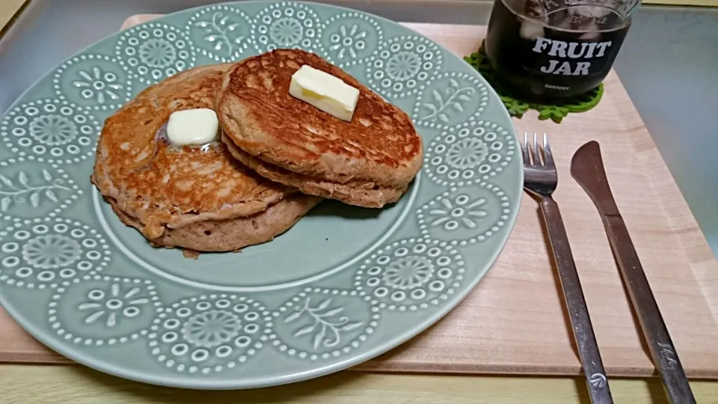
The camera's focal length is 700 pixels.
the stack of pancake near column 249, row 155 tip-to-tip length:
16.0 cm
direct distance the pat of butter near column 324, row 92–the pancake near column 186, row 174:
7.9 cm
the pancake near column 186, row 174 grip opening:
10.0 cm
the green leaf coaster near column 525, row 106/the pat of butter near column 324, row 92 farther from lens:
the green leaf coaster
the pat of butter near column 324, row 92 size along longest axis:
3.6 cm
